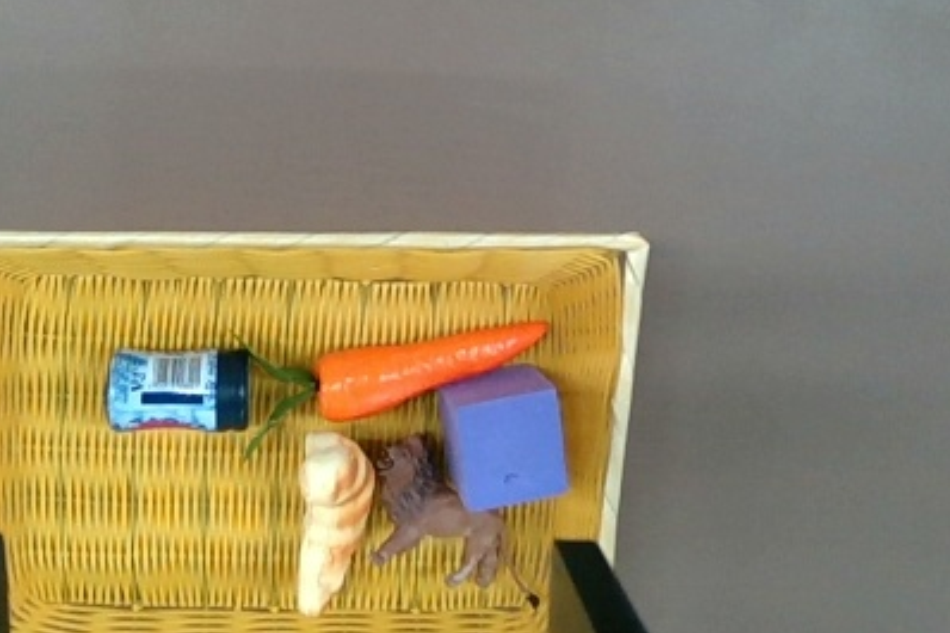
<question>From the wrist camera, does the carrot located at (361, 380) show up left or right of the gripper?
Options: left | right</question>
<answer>right</answer>
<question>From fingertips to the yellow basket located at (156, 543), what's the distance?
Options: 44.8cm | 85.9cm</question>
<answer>44.8cm</answer>
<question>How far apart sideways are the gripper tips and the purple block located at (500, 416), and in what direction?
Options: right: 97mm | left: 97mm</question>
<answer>right: 97mm</answer>
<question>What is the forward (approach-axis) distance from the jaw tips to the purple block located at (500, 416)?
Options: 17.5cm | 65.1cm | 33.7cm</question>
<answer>33.7cm</answer>
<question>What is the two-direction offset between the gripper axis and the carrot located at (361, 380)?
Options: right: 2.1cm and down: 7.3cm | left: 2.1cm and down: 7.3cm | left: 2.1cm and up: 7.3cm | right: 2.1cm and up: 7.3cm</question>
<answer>right: 2.1cm and down: 7.3cm</answer>
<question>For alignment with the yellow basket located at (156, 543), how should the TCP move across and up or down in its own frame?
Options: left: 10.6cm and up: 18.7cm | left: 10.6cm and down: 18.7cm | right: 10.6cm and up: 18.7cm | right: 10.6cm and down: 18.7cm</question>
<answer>left: 10.6cm and down: 18.7cm</answer>
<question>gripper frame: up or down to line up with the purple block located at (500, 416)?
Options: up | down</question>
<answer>down</answer>
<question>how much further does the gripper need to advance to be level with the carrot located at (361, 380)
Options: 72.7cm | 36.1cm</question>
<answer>36.1cm</answer>
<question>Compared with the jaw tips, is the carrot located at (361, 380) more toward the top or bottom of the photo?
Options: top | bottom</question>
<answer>top</answer>
